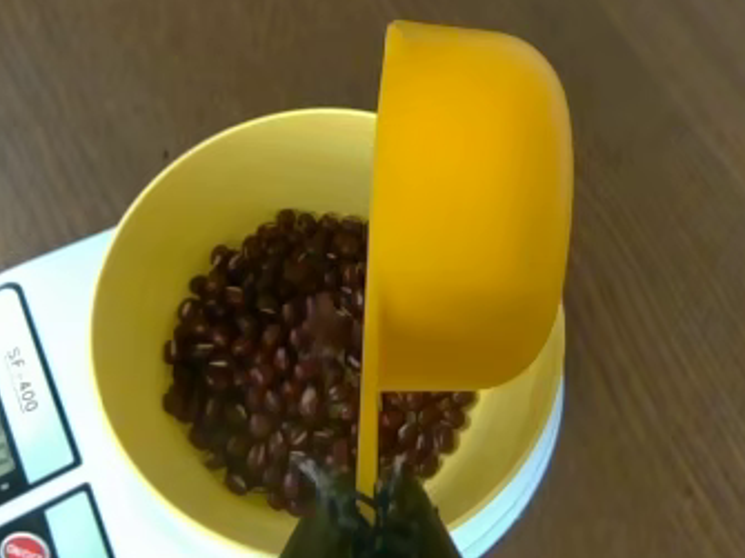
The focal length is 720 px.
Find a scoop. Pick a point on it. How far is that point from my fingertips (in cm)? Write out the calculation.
Where the fingertips would meet: pixel (379, 506), depth ≈ 9.5 cm
Scoop: pixel (472, 161), depth ≈ 10.1 cm
Forward = object depth - fingertip depth = 10.1 - 9.5 = 0.6 cm
Right of the fingertips ≈ 1.3 cm
Down from the fingertips ≈ -4.6 cm
Distance = sqrt(forward^2 + right^2 + down^2) = sqrt(0.6^2 + 1.3^2 + (-4.6)^2) = 4.8 cm
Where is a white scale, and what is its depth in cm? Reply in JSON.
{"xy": [43, 554], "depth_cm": 21.3}
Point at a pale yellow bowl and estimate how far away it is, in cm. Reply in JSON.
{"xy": [290, 161], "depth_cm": 21.6}
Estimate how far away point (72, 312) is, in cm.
24.0
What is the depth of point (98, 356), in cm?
17.6
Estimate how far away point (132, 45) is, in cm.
31.5
